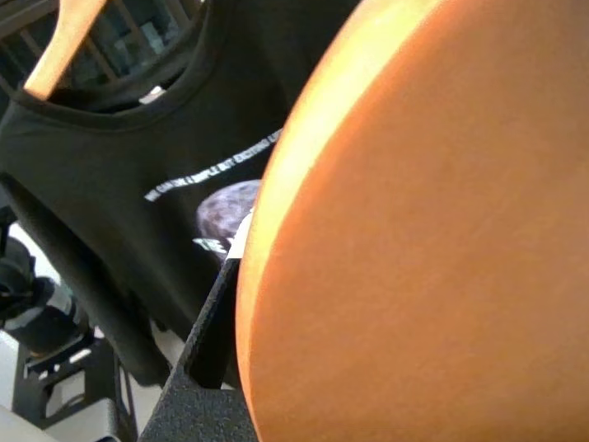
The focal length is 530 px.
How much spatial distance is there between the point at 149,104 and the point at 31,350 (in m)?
0.409

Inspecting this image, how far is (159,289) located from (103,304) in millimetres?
59

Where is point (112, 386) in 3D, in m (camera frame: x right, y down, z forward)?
(-0.218, 0.198, 0.633)

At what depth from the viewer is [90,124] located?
0.451 meters

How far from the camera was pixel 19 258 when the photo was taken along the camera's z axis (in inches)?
25.03

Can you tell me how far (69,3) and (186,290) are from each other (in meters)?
0.282

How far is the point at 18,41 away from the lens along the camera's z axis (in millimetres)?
1417

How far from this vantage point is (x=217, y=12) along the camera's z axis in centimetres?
43.2

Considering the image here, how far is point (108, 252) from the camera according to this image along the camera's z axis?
1.704 ft

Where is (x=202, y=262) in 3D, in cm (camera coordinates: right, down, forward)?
(-9.4, 4.3, 54.5)

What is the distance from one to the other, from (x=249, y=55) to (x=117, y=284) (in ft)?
0.876

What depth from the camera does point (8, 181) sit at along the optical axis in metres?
0.478

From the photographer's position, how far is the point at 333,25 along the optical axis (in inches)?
17.95

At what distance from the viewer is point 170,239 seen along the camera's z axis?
0.521m

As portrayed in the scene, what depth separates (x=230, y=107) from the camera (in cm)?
46.8

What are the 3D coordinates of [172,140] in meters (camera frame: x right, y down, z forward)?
(-0.105, -0.069, 0.469)

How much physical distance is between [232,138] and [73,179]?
5.63 inches

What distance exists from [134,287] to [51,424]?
213mm
